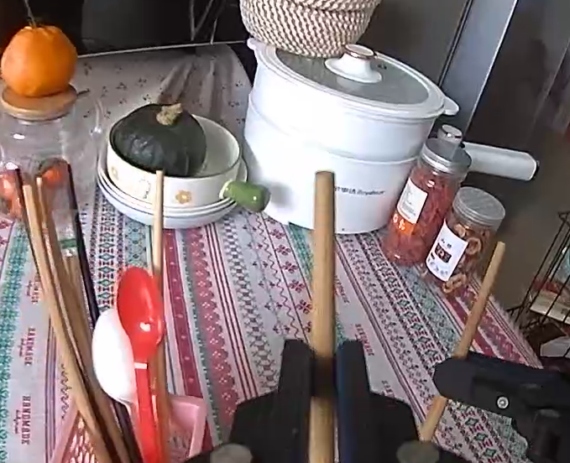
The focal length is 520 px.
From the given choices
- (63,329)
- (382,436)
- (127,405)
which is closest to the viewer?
(382,436)

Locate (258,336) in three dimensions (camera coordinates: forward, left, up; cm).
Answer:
(46.4, 2.4, -9.6)

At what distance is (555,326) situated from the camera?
0.66 meters

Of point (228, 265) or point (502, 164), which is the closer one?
point (228, 265)

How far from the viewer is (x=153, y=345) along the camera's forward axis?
259 millimetres

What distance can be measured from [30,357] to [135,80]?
46.3 cm

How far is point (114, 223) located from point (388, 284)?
1.011 feet

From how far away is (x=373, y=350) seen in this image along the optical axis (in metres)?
0.48

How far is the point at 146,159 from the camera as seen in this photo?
509mm

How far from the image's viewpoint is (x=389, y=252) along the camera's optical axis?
0.60 metres

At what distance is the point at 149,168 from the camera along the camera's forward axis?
51.1cm

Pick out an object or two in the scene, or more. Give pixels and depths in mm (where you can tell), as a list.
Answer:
- white spoon [114,356]: 259 mm
- red spoon [140,318]: 257 mm
- wooden chopstick [319,284]

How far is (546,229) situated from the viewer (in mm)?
1595

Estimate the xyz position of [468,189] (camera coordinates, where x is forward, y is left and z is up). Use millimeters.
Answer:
(538, -200, 45)

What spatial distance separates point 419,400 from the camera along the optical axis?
440 millimetres

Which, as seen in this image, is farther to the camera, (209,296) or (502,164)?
(502,164)

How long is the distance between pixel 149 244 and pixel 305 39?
0.28 metres

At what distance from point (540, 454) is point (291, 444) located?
0.10 metres
